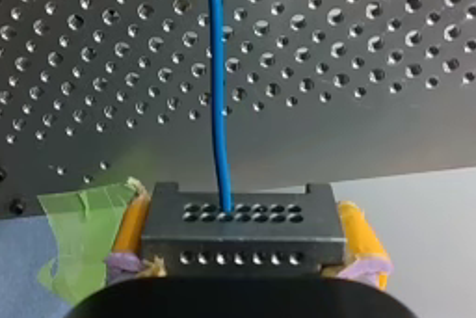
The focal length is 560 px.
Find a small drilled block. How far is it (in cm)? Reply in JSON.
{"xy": [279, 235], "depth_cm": 11.3}
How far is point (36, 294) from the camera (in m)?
0.499
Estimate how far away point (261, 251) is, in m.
0.114
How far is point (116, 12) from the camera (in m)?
0.307
